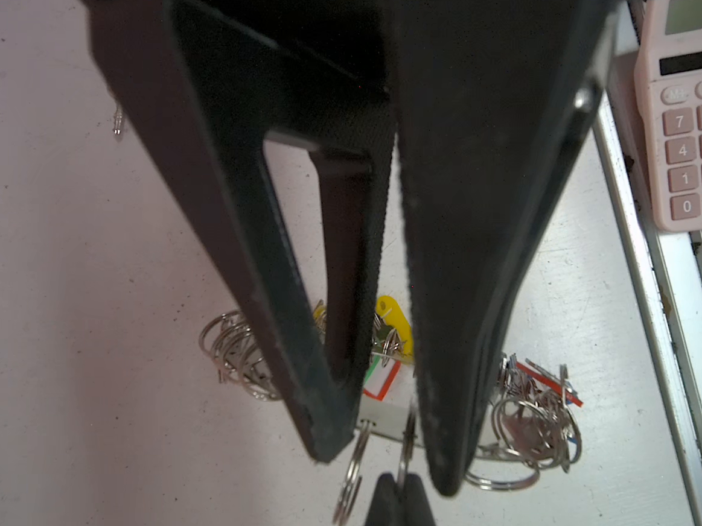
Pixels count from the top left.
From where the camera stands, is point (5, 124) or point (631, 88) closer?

point (631, 88)

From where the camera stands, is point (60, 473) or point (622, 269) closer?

point (622, 269)

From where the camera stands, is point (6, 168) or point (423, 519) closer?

point (423, 519)

